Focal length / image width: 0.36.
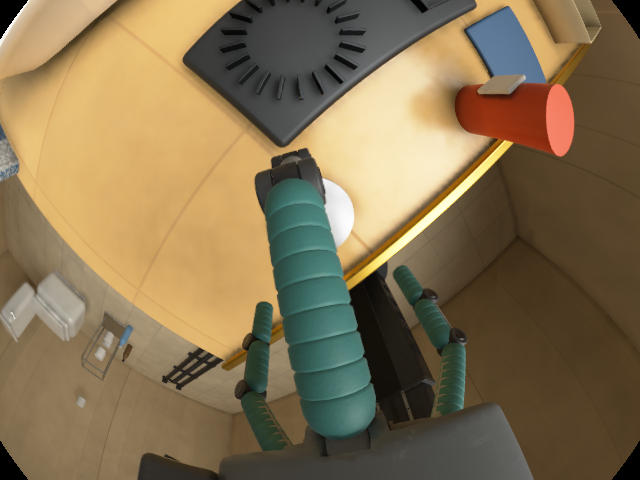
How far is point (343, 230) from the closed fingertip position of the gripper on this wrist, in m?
0.08

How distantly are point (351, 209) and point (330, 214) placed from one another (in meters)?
0.02

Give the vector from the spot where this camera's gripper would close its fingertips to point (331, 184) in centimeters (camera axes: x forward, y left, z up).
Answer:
(4.3, -0.9, 6.8)

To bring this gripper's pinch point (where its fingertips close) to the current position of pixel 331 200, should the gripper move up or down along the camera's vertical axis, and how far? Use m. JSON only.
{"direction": "up", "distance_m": 0.053}

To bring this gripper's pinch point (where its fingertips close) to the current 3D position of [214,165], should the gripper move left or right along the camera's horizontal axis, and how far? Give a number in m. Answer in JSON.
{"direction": "left", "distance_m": 0.106}

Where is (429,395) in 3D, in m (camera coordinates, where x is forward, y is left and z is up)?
(0.520, -0.331, -0.470)

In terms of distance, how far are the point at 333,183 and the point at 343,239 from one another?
64mm

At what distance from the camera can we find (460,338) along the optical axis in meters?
0.11

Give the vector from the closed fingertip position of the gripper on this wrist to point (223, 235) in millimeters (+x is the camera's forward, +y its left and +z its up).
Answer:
(61, 109, 18)

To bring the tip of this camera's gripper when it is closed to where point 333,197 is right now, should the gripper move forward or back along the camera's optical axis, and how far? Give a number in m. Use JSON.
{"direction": "forward", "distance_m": 0.049}

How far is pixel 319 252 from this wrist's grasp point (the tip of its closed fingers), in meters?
0.13

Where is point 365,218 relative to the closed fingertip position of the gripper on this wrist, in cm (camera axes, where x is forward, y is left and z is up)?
(7.0, -4.8, 3.7)

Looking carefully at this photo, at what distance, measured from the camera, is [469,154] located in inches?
8.59

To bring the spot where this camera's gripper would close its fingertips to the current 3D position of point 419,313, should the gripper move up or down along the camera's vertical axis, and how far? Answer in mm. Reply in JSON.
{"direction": "down", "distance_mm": 38}

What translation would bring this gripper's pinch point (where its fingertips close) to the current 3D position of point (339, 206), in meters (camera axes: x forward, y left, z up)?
(0.055, -0.018, 0.048)

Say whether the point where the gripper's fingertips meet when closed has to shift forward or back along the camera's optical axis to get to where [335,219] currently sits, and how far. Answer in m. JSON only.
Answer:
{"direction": "forward", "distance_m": 0.061}

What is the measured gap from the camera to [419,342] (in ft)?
5.38

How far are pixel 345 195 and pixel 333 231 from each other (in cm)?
4.2

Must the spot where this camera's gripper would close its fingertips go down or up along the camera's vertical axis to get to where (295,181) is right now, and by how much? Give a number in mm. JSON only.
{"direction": "up", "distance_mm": 28}

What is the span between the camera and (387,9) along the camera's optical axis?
0.12 m
